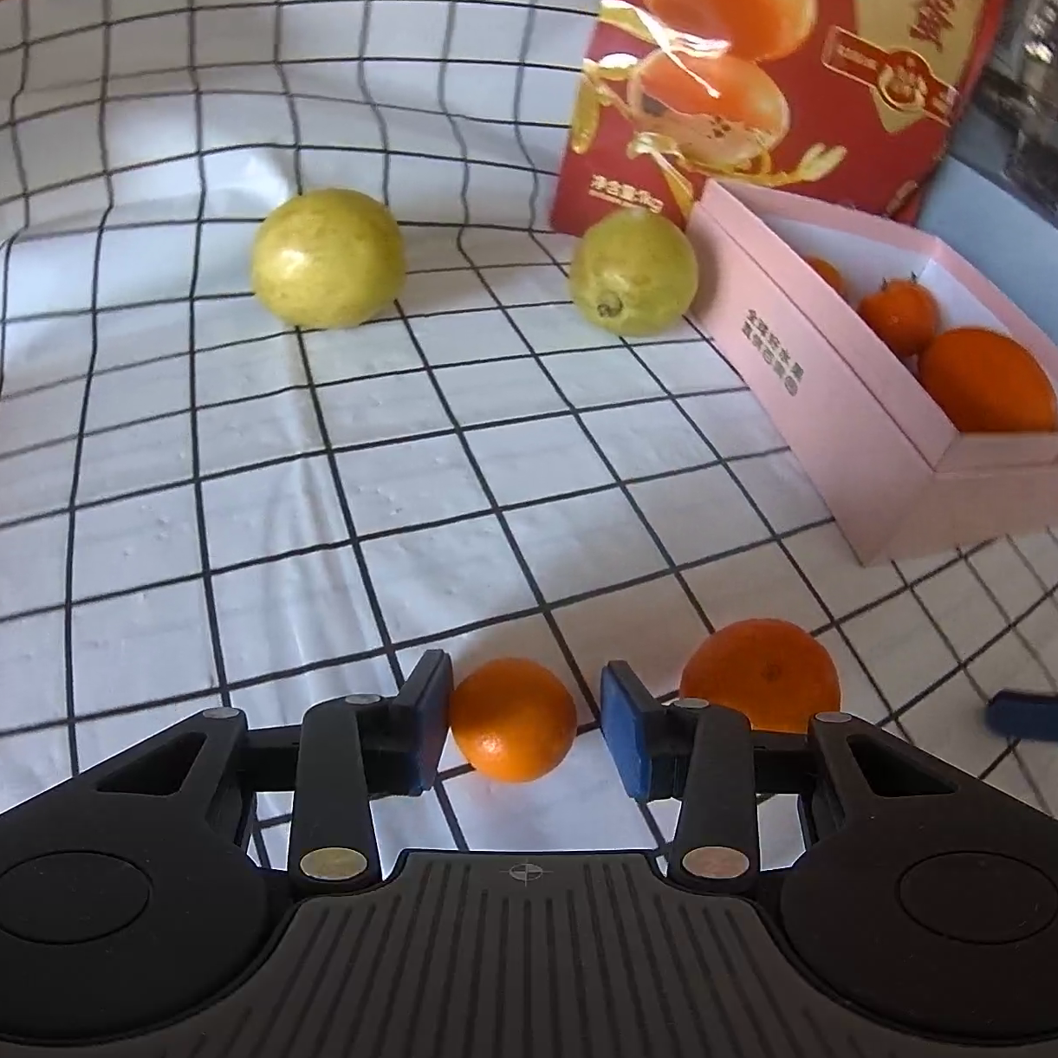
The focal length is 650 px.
The camera sees the pink box at (909, 484) at a depth of 195mm.
To fit around the small orange at (514, 719), the fingers should spread 28mm.
In terms of distance to the camera, between the yellow-green fruit at (327, 254) and the small orange at (514, 719) the larger belongs to the yellow-green fruit.
